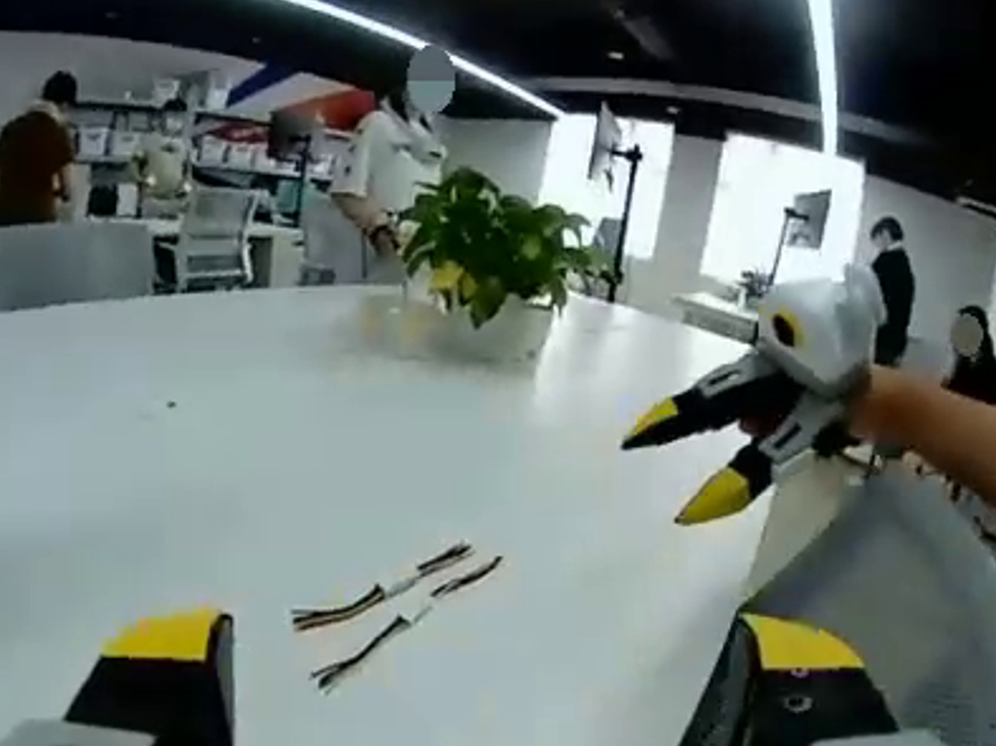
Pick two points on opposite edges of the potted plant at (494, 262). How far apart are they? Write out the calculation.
True size: about 31.7 cm
Edge pixels: (415, 200), (554, 309)
Size in the image = sqrt((554 - 415)^2 + (309 - 200)^2) = 177 px
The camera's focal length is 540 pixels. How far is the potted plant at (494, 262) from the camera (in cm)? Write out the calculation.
Distance from the camera = focal length * true size / size in the image = 540 * 31.7 / 177 = 96.7 cm
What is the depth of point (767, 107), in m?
4.187
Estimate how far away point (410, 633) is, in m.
0.313
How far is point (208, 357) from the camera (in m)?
0.720
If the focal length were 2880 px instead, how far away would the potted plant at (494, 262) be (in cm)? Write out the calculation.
Distance from the camera = focal length * true size / size in the image = 2880 * 31.7 / 177 = 515.8 cm
